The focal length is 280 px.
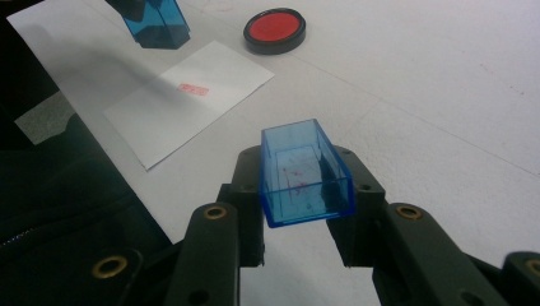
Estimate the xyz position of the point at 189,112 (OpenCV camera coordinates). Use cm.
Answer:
(-7.7, -3.8, 26.4)

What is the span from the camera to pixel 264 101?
10.16 inches

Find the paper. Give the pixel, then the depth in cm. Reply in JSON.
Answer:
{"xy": [185, 101], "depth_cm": 27.4}

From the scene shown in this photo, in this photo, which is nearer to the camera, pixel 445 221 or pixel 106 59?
pixel 445 221

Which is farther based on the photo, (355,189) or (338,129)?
(338,129)

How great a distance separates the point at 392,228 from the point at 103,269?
6.5 cm

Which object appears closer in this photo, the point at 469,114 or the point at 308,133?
the point at 308,133

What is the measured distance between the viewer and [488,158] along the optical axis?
0.19m

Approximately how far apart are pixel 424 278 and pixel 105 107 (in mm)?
318

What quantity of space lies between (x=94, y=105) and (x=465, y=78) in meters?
0.36

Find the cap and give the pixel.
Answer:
[305,172]

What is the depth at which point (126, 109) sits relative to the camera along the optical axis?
28.1 centimetres

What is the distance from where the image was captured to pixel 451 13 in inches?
11.44

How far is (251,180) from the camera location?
84 millimetres

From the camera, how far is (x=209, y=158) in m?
0.23

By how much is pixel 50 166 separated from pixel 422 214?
1.133 feet

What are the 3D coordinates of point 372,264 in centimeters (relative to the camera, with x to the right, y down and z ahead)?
(3.0, 3.2, 7.9)

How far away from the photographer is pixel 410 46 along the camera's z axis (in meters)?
0.27

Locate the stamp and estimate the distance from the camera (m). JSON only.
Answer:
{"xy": [156, 22], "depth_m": 0.214}

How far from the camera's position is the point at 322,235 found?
181 millimetres
